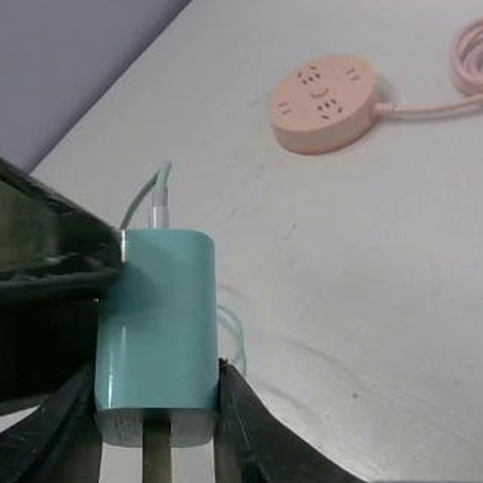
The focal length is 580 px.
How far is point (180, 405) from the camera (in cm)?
11.7
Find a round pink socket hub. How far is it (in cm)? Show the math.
Position in the image: (332, 100)
Edge pixels: (269, 120), (378, 89)
Apparent size = sqrt((378 - 269)**2 + (120 - 89)**2) = 113 px
Actual size ~ 9.7 cm
Distance from the camera = focal length * actual size / apparent size = 580 * 9.7 / 113 = 49.8 cm
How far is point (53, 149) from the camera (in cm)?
72.5
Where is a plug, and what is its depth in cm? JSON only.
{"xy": [156, 324], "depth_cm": 12.3}
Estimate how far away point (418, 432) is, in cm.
35.9
